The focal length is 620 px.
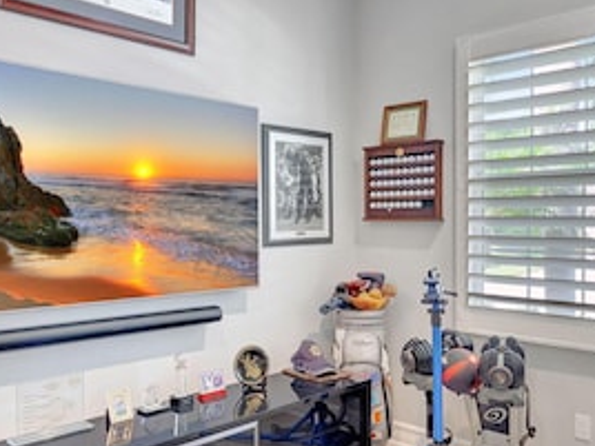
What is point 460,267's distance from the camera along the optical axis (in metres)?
3.32

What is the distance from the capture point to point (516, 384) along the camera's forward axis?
107 inches

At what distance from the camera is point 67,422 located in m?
2.41

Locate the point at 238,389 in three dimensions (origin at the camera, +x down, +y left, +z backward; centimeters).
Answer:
(80, 28, -293)

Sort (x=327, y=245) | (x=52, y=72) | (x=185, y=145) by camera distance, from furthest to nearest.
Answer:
(x=327, y=245)
(x=185, y=145)
(x=52, y=72)

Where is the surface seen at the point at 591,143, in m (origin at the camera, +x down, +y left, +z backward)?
(-0.36, -1.35, -2.87)

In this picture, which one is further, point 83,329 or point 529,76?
point 529,76

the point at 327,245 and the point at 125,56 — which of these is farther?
the point at 327,245

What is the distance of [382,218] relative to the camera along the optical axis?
3.64m

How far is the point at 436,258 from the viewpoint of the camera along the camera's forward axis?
11.3 ft

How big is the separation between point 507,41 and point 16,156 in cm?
236

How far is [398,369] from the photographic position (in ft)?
12.2

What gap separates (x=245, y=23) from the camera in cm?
321

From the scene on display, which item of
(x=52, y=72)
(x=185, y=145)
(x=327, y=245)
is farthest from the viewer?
(x=327, y=245)

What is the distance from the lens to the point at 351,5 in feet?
12.7

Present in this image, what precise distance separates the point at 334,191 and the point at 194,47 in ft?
3.99

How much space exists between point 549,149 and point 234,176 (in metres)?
1.53

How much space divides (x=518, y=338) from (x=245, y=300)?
1389 millimetres

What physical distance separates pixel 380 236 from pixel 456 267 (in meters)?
0.54

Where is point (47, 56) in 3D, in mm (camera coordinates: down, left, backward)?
(-653, 983, -2444)

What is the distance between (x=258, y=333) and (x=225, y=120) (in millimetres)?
1110

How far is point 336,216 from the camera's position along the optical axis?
12.2ft

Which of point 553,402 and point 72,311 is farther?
point 553,402
